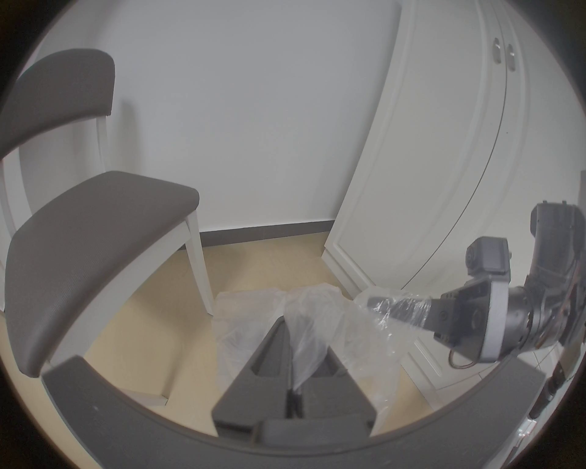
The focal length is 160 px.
Q1. How far does the surface at (250,216) lie from the point of view of this shot?
A1. The surface at (250,216) sits about 75.2 cm away.

Q2. Find the distance between the surface at (319,95) and the camera.
A2. 51.7 cm.

Q3. Please identify which of the surface at (186,202) and the surface at (283,237) is nearest the camera.
A3. The surface at (186,202) is closer to the camera.

Q4. which is deeper the surface at (238,203) or the surface at (308,212)
A4. That's the surface at (308,212).

Q5. how far between the surface at (242,180) and the surface at (186,202)
A5. Around 43.9 cm.

Q6. Please tell me the depth of the surface at (242,180) as seen from the camera.
A6. I'd estimate 62.2 cm.

